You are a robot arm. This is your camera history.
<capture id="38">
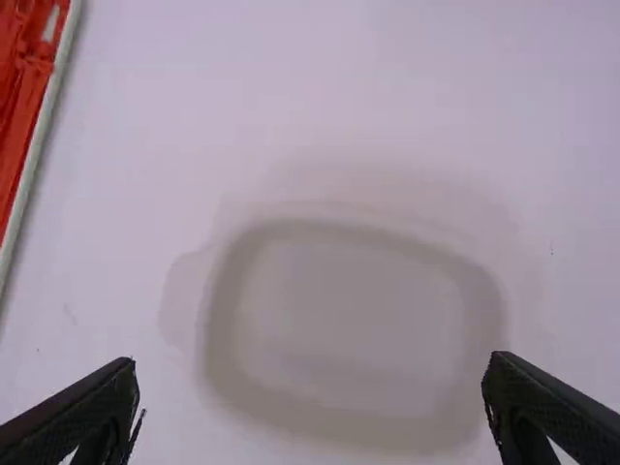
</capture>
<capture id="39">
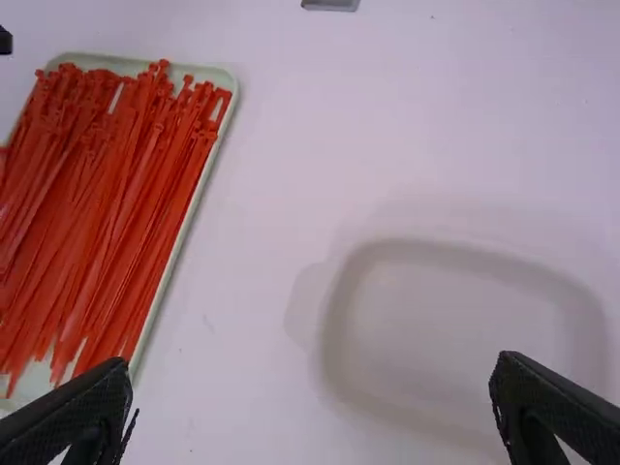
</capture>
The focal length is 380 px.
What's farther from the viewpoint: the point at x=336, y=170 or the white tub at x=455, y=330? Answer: The point at x=336, y=170.
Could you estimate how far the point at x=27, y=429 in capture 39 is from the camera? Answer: Close to 6.2 centimetres.
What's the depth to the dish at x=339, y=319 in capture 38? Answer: That's 27.0 centimetres.
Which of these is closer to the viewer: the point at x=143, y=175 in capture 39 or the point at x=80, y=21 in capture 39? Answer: The point at x=143, y=175 in capture 39 is nearer.
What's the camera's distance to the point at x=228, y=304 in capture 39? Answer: 33.5 centimetres, roughly.
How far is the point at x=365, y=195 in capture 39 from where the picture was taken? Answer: It's 34.0 centimetres away.
